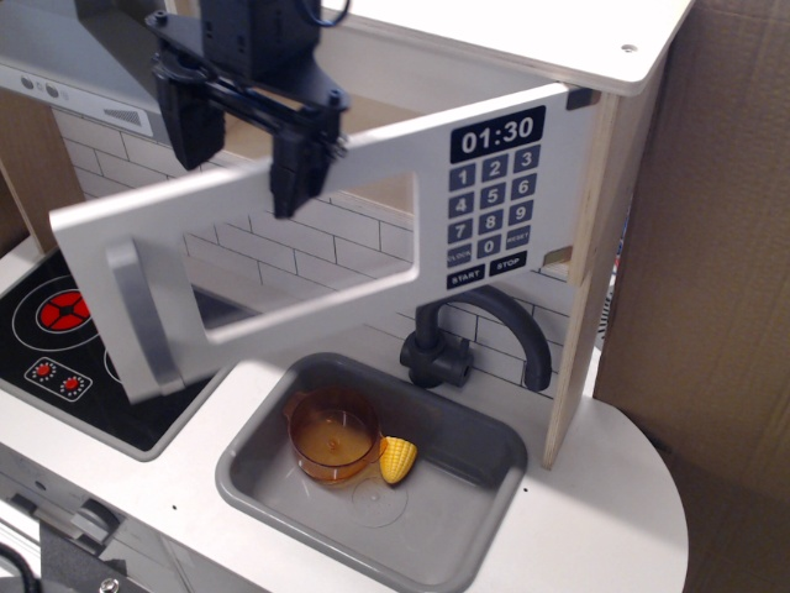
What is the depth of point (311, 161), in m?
0.319
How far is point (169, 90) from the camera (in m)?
0.327
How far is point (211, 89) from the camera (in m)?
0.327
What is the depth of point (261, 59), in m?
0.297
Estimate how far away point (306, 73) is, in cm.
31.0
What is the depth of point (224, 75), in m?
0.304
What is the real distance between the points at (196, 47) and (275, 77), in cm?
3.8
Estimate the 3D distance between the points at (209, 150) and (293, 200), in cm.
6.4
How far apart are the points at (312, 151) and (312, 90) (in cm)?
2.6
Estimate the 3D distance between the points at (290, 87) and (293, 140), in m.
0.021
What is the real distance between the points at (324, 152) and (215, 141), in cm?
8.1
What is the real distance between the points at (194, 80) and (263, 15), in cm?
6.0
